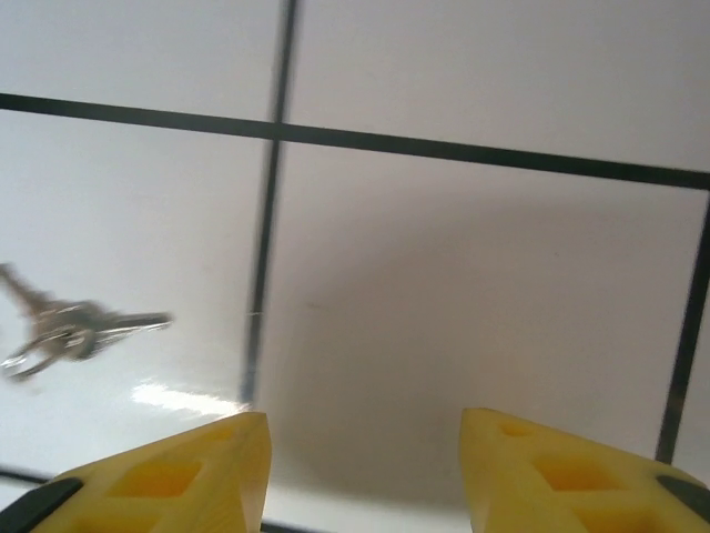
- If the key at pixel (83, 328) had been mistakenly moved to exactly where the white tiles at pixel (477, 278) is, which way would it need to go back in the image, right or left?
A: left
B: right
- A
- Which edge should a side-to-side scan start from, right or left, if the white tiles at pixel (477, 278) is meant to come after the key at pixel (83, 328)?
A: right
B: left
- B
